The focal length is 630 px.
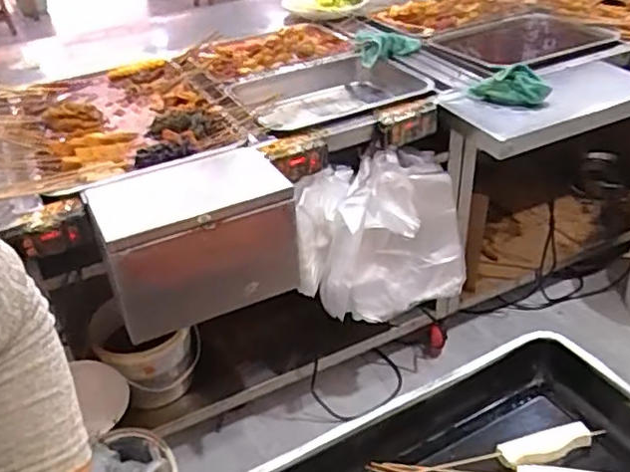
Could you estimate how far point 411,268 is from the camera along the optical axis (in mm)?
1444

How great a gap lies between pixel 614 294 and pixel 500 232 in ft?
1.338

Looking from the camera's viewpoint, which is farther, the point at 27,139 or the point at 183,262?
the point at 27,139

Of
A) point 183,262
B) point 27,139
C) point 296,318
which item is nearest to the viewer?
point 183,262

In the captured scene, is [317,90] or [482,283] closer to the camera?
[317,90]

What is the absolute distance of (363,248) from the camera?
1.422 metres

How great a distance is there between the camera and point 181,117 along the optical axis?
131.1 centimetres

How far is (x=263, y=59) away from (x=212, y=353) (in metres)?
0.757

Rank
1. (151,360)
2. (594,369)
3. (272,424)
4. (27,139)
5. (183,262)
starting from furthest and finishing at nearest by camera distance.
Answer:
(272,424), (151,360), (27,139), (183,262), (594,369)

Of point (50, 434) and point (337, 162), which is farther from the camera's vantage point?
point (337, 162)

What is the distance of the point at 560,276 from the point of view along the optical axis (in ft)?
6.989

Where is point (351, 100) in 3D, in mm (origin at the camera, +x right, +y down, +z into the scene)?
(86, -322, 1500)

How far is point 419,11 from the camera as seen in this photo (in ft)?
5.839

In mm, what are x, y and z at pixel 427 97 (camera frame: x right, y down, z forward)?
(238, -296, 1356)

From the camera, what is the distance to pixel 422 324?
1.851m

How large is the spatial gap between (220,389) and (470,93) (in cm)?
91.7

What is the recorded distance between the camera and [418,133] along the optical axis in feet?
4.298

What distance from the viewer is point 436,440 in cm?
86.3

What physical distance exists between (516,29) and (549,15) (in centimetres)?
11.0

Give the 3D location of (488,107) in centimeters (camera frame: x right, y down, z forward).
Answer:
(35.9, -26.7, 131.9)

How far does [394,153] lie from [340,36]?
53.5 cm

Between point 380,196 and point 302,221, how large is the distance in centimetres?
21.2

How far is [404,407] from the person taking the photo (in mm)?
843
